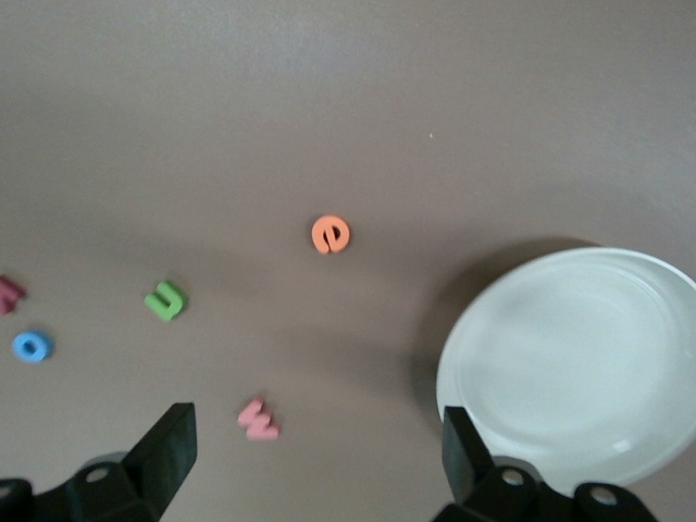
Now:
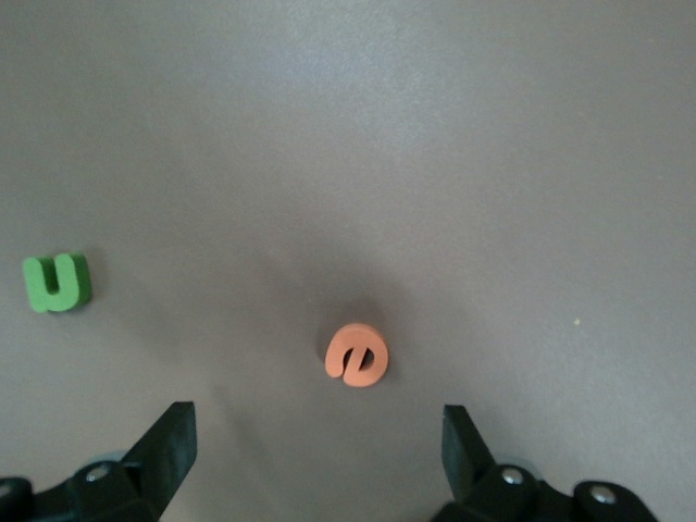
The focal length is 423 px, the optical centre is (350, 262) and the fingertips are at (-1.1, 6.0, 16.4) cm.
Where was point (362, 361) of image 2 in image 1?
[334, 234]
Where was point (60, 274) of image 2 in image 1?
[166, 295]
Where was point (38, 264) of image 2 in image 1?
[153, 296]
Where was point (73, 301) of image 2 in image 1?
[180, 305]
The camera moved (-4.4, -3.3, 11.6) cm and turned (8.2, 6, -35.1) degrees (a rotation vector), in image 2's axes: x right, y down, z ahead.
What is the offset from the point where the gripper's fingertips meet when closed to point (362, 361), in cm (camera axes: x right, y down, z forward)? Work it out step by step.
Match in image 1: (334, 234)
Lens distortion: small
Corrected for the turn = (334, 234) rotated by (-8.2, -6, 35.1) degrees = (293, 274)
Shift in y = 274 - 361 = -87 px
Pixels from centre = 274 - 262 = 12 px
Depth = (focal length * move down - pixels from centre * move ahead) / shift = (423 * (-3.3) - 12 * 11.6) / (-87) = (-1395.9 - 139.2) / (-87) = -1535.1 / (-87) = 17.6 cm
Right of the camera = (x - centre x) * depth / focal length = (362 - 350) * 17.6 / 423 = 0.5 cm
Down from the camera = (y - centre y) * depth / focal length = (361 - 262) * 17.6 / 423 = 4.1 cm
Offset = (right, down, depth) - fingertips = (0.5, 4.1, 17.6) - (-1.1, 6.0, 16.4) = (1.6, -1.9, 1.2) cm
Between the fingers? no
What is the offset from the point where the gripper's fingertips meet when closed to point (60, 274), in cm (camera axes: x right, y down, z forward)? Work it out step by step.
Match in image 1: (166, 295)
Lens distortion: small
Corrected for the turn = (166, 295) rotated by (-8.2, -6, 35.1) degrees = (110, 224)
Shift in x = 110 - 60 = 50 px
Pixels from centre = 110 - 350 = -240 px
Depth = (focal length * move right - pixels from centre * move ahead) / shift = (423 * (-4.4) - (-240) * 11.6) / 50 = (-1861.2 - (-2784)) / 50 = 922.8 / 50 = 18.5 cm
Right of the camera: about -12.9 cm
Down from the camera: about 0.5 cm
Offset = (right, down, depth) - fingertips = (-12.9, 0.5, 18.5) - (-1.1, 6.0, 16.4) = (-11.8, -5.5, 2.1) cm
Between the fingers? no
